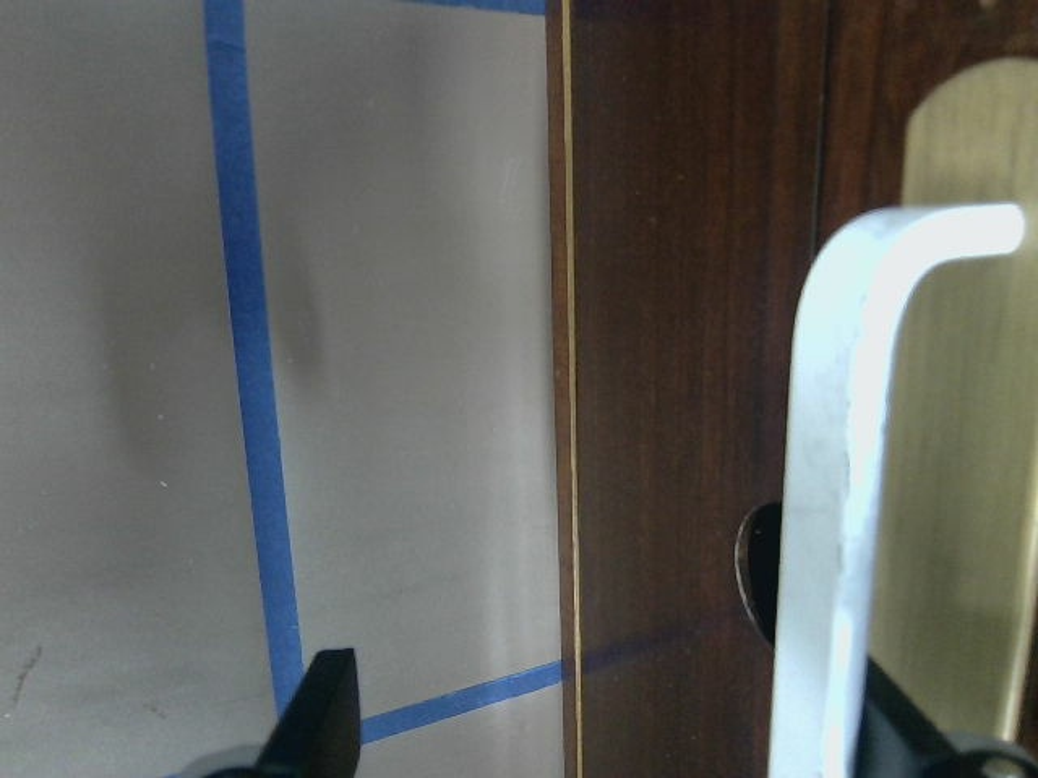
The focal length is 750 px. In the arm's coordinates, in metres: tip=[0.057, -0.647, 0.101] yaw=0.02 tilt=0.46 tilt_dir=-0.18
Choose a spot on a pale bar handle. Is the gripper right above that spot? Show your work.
Pale bar handle: pixel (827, 487)
Spot straight below the gripper: (423, 506)
Offset right in the image ≈ 0.008 m
Offset up in the image ≈ 0.054 m
Image right, in the arm's axes = (cos(yaw), sin(yaw)) = (cos(0.02), sin(0.02)) = (1.000, 0.020)
Image up, in the arm's axes = (-sin(yaw), cos(yaw)) = (-0.020, 1.000)
Move = offset right × image right + offset up × image up = 0.008 × (1.000, 0.020) + 0.054 × (-0.020, 1.000) = (0.007, 0.054) m
Goal = tip + move = (0.057, -0.647) + (0.007, 0.054) = (0.064, -0.593) m
Distance to move = √(0.007² + 0.054²) = 0.054 m
Lined up (within 0.02 m)? 0.054 ≥ 0.02, so no
